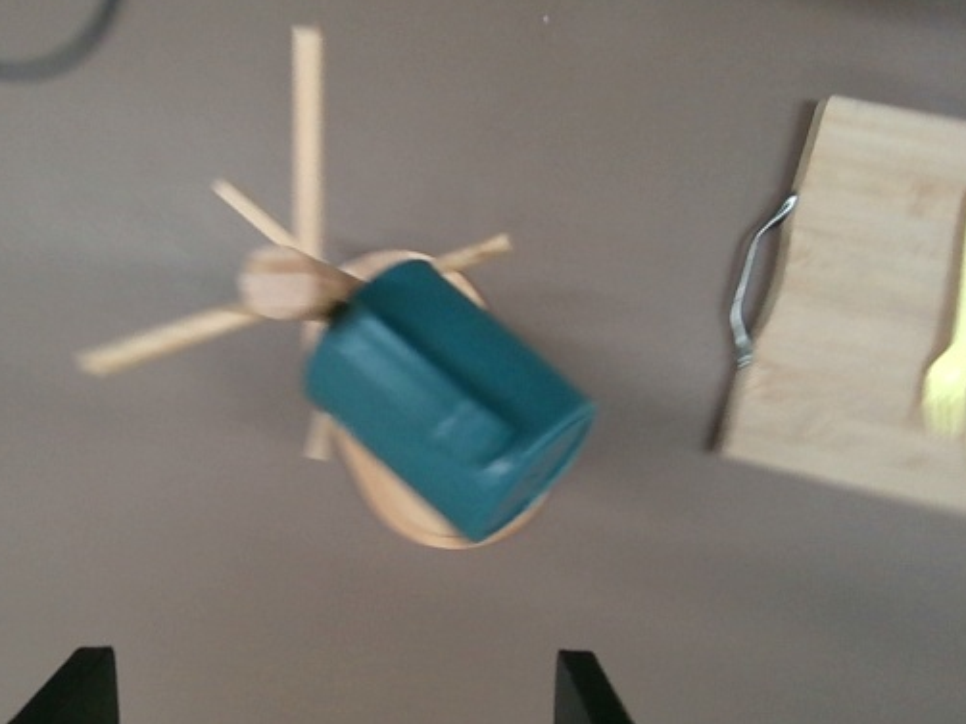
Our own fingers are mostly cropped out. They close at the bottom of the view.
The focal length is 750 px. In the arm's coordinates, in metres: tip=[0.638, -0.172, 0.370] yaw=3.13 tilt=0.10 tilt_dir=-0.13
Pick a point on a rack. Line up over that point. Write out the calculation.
Rack: pixel (285, 285)
Going straight down, the gripper lands at: (420, 459)
Gap right in the picture ≈ -0.028 m
Gap up in the picture ≈ 0.098 m
Picture right, in the arm's axes = (cos(yaw), sin(yaw)) = (cos(3.13), sin(3.13)) = (-1.000, 0.012)
Picture up, in the arm's axes = (-sin(yaw), cos(yaw)) = (-0.012, -1.000)
Move = gap right × picture right + gap up × picture up = -0.028 × (-1.000, 0.012) + 0.098 × (-0.012, -1.000) = (0.027, -0.098) m
Target = tip + move = (0.638, -0.172) + (0.027, -0.098) = (0.665, -0.270) m
Length of the move = √(0.027² + (-0.098)²) = 0.102 m
Lined up before moving (within 0.02 m)? 0.102 ≥ 0.02, so no
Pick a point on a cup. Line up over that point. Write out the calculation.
Cup: pixel (444, 396)
Going straight down, the gripper lands at: (420, 459)
Gap right in the picture ≈ 0.023 m
Gap up in the picture ≈ 0.060 m
Picture right, in the arm's axes = (cos(yaw), sin(yaw)) = (cos(3.13), sin(3.13)) = (-1.000, 0.012)
Picture up, in the arm's axes = (-sin(yaw), cos(yaw)) = (-0.012, -1.000)
Move = gap right × picture right + gap up × picture up = 0.023 × (-1.000, 0.012) + 0.060 × (-0.012, -1.000) = (-0.024, -0.060) m
Target = tip + move = (0.638, -0.172) + (-0.024, -0.060) = (0.614, -0.232) m
Length of the move = √((-0.024)² + (-0.060)²) = 0.065 m
Lined up before moving (within 0.02 m)? 0.065 ≥ 0.02, so no
